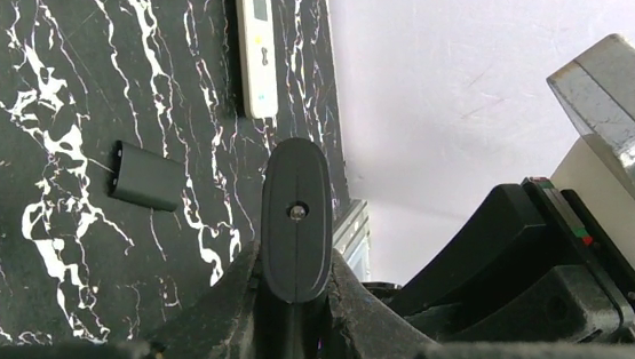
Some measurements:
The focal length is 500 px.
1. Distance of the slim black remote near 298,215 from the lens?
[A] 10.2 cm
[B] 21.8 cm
[A] 10.2 cm
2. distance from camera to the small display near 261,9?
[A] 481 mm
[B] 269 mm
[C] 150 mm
[A] 481 mm
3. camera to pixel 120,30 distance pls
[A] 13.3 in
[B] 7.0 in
[A] 13.3 in
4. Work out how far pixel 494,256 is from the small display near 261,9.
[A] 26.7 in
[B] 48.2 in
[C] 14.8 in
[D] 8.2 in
[C] 14.8 in
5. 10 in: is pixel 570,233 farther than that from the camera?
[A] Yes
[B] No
[B] No
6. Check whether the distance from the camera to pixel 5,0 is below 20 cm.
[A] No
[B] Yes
[A] No
